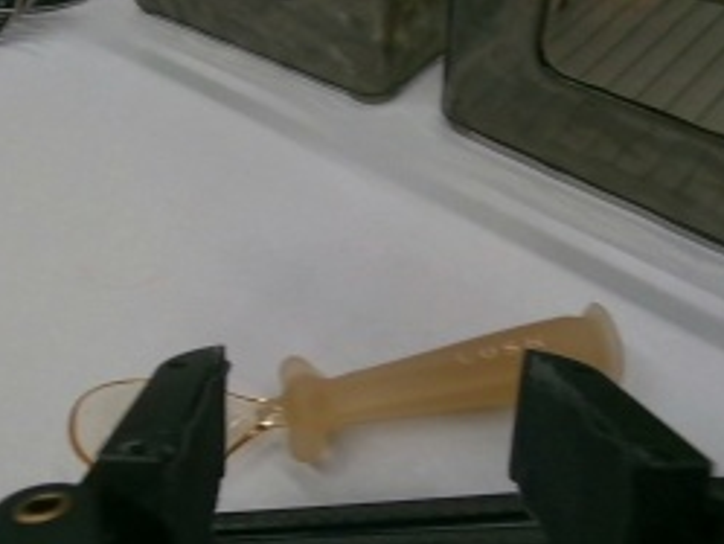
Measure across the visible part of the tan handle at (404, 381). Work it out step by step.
True size ≈ 8.0 cm
Endpoints: (284, 415), (612, 325)
Size in pixels = √((612 - 284)² + (415 - 325)²) = 340 px
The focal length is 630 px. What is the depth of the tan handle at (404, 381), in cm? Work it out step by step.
Depth = focal length × true size / size in pixels = 630 × 8.0 / 340 = 14.8 cm
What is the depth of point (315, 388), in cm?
15.2
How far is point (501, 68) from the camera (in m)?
0.18
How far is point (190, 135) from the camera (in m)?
0.23
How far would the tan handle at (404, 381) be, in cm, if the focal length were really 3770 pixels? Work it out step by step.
Depth = focal length × true size / size in pixels = 3770 × 8.0 / 340 = 88.7 cm
